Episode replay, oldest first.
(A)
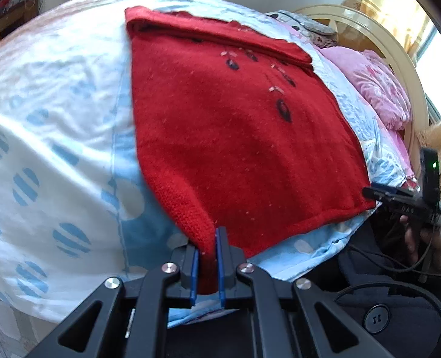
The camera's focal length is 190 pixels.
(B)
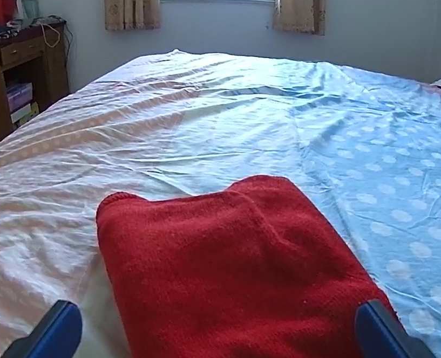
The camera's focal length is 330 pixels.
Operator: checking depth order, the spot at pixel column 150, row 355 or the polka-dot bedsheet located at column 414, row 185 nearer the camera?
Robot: The spot at pixel column 150, row 355.
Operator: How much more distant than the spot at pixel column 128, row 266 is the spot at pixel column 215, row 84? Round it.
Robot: 68 cm farther.
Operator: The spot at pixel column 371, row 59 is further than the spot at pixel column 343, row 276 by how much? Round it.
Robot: That's about 189 cm.
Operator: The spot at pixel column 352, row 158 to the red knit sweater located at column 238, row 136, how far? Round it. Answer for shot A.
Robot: Approximately 22 cm.
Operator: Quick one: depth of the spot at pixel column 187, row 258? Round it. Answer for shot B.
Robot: Around 23 cm.
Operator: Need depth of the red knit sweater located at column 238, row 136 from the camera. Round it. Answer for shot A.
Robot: It's 16 cm away.
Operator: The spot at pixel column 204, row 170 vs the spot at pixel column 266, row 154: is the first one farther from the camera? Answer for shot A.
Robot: Nope
